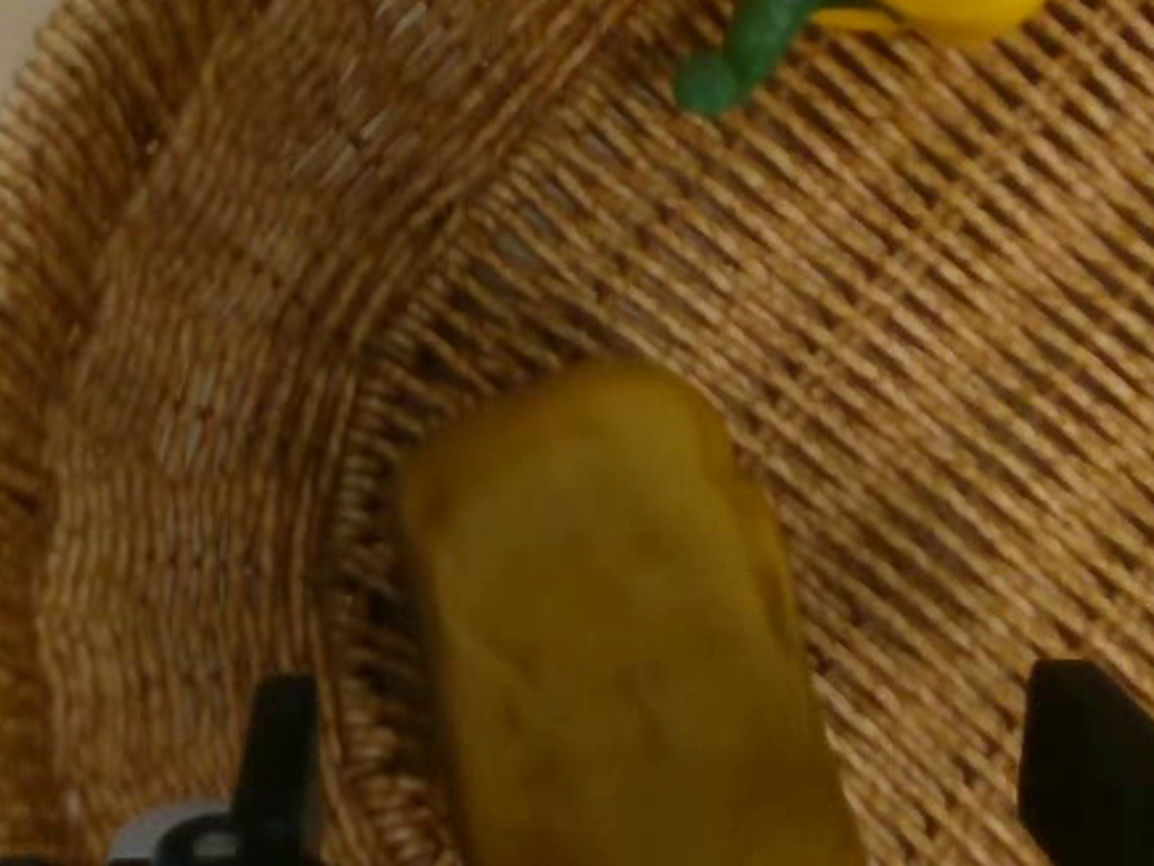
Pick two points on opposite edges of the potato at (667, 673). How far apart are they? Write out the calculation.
True span ≈ 4.9 cm
Edges: (444, 729), (801, 640)
Apparent span = sqrt((801 - 444)^2 + (729 - 640)^2) = 368 px
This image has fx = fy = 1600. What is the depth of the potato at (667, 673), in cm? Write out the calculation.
Depth = focal length * true span / apparent span = 1600 * 4.9 / 368 = 21.3 cm
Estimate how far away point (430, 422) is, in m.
0.255
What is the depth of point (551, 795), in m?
0.207
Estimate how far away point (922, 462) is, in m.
0.254
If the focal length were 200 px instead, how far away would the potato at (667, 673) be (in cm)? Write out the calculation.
Depth = focal length * true span / apparent span = 200 * 4.9 / 368 = 2.7 cm
